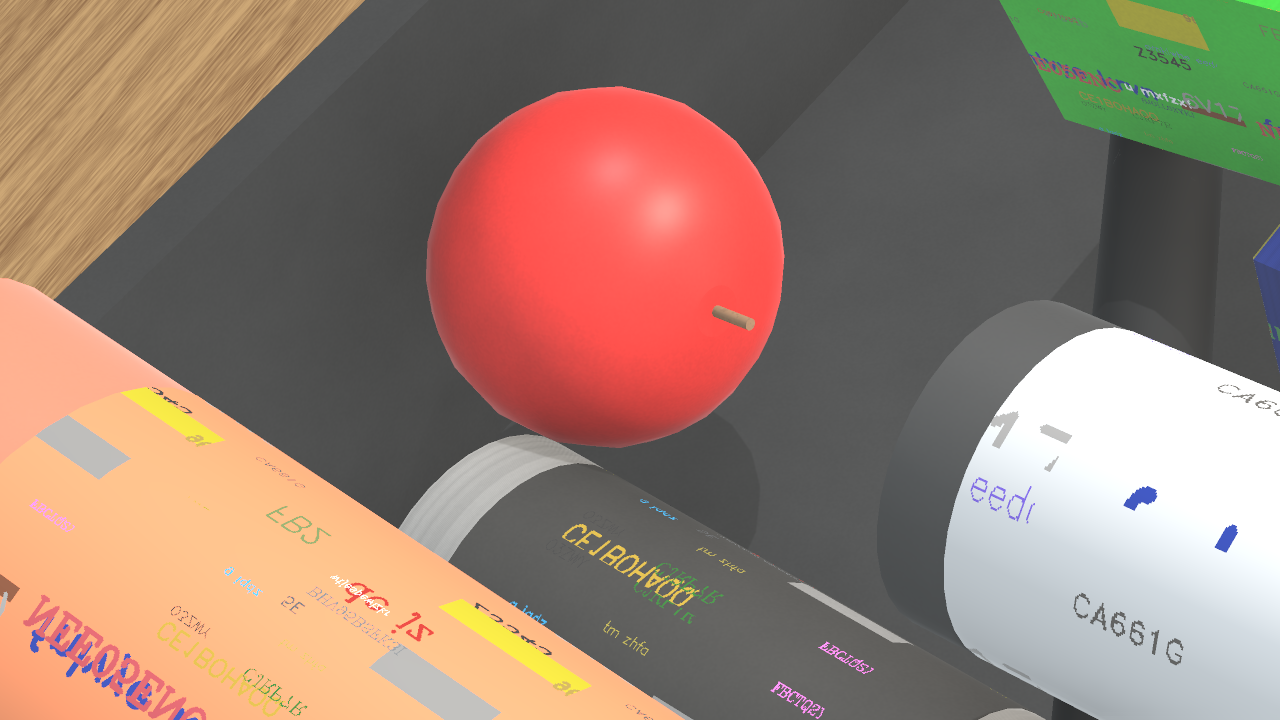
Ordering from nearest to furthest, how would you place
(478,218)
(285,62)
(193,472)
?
(193,472), (478,218), (285,62)

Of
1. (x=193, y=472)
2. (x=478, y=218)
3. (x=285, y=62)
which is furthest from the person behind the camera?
(x=285, y=62)

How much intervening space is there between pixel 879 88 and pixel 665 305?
0.156m

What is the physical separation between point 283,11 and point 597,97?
123.5 cm

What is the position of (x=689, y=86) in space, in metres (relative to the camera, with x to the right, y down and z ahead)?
(0.012, -0.064, 0.710)

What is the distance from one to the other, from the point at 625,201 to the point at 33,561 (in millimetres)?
178

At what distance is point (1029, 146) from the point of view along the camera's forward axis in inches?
28.43

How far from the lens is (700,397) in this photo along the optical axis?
63.0 cm

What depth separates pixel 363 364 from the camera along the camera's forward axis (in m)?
0.663

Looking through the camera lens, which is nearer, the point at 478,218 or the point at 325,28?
the point at 478,218

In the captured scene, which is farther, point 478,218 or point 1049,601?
point 478,218

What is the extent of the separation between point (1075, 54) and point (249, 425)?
0.189 metres

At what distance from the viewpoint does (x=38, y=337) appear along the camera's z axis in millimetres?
506

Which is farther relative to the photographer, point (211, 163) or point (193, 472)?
point (211, 163)

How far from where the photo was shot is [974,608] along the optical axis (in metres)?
0.503

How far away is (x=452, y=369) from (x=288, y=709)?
0.794 ft

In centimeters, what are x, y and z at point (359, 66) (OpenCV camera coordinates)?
(-5.8, -6.0, 62.5)

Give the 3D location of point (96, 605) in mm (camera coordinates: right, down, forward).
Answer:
(-83, 38, 464)

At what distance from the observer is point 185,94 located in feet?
5.946

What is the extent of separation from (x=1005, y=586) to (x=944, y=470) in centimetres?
2.2

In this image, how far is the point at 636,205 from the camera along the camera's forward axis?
60.9cm

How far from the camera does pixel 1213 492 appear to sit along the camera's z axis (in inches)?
18.64

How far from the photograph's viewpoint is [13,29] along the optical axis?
6.211 feet
